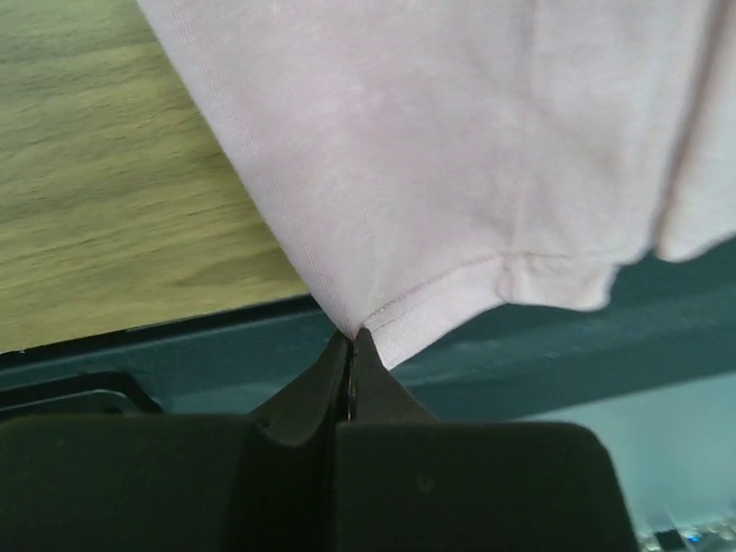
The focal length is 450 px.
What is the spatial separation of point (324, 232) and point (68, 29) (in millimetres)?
80

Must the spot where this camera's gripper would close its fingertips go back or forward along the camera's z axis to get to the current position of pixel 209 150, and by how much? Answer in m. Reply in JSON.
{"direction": "back", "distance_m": 0.026}

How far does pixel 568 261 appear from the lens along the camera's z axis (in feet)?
0.572

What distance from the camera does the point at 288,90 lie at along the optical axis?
0.380 ft

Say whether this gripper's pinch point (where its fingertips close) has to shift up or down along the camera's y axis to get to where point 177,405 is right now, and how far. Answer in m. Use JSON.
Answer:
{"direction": "down", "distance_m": 0.038}

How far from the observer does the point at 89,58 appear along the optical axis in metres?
0.103

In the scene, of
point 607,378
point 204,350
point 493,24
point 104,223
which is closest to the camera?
point 493,24

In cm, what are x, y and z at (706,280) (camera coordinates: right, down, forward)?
(15.3, -0.1, 20.3)

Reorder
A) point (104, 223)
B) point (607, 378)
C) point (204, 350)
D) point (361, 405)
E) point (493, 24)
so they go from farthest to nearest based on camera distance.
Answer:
point (607, 378) > point (204, 350) > point (104, 223) > point (493, 24) > point (361, 405)

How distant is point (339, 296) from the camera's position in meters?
0.154

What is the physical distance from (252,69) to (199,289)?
79 mm

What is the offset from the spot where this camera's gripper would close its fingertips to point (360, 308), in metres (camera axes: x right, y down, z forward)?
(0.003, -0.009, 0.011)

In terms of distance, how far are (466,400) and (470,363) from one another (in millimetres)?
35

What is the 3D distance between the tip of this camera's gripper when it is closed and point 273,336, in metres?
0.048

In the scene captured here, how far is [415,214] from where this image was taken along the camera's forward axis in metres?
0.151

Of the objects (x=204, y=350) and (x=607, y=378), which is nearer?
(x=204, y=350)

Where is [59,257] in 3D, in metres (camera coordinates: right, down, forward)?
(-0.097, -0.008, 0.139)

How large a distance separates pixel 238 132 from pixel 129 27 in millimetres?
33

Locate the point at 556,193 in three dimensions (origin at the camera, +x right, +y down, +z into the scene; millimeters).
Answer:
(63, -30, 153)

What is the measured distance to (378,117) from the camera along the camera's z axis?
0.413 feet

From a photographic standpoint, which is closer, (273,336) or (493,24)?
(493,24)

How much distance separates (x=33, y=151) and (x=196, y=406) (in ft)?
0.428

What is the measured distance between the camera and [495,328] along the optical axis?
20.3cm

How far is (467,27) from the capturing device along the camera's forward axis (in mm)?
111

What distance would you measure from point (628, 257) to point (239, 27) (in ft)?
0.531

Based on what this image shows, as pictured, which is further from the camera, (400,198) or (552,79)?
(400,198)

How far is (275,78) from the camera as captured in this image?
0.113 m
